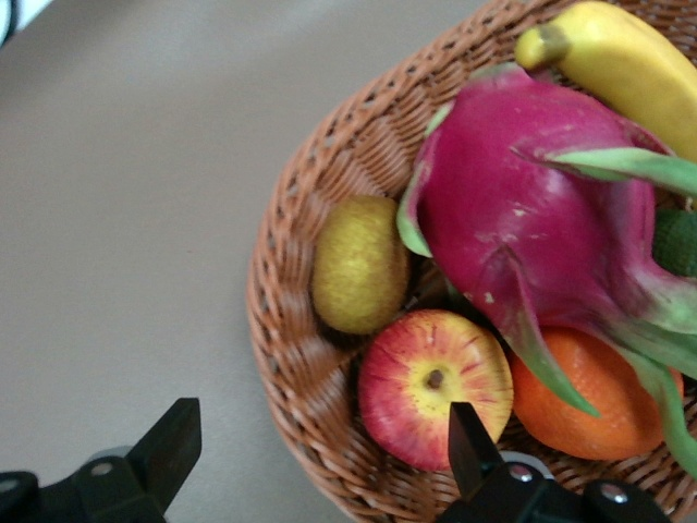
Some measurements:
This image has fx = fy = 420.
1. From this vantage point, how far off is point (672, 424)? Measure in inches.
6.4
2. From this vantage point, how far off is point (326, 417)? Measure in inches.
7.8
3. From this vantage point, how far off is point (587, 21)? Measure in inches.
7.7
4. From this vantage point, how far off is point (315, 206)? Measure in inches.
8.5
5. From this vantage point, how far off is point (464, 90)? Measure in inches.
7.8
6. From this vantage point, how far off is point (329, 481)? Measure in inches.
7.3
